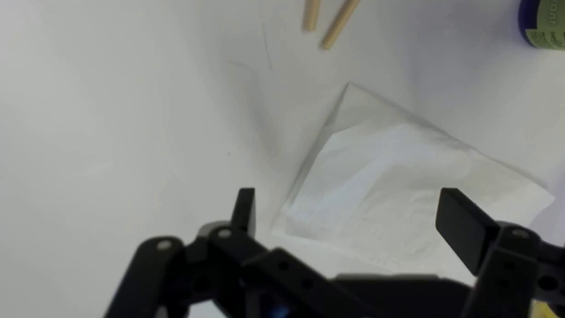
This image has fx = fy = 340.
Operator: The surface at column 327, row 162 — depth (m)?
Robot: The surface at column 327, row 162 sits about 0.228m away.
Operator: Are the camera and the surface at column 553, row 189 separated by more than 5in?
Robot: Yes.
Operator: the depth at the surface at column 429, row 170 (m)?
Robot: I'd estimate 0.249m.
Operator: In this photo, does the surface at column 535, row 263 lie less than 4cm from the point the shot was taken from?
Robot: No.
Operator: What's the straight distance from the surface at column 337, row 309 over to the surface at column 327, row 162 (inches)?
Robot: Roughly 6.3in in a straight line.
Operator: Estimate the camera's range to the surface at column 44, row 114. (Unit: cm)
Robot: Its depth is about 18.1cm.
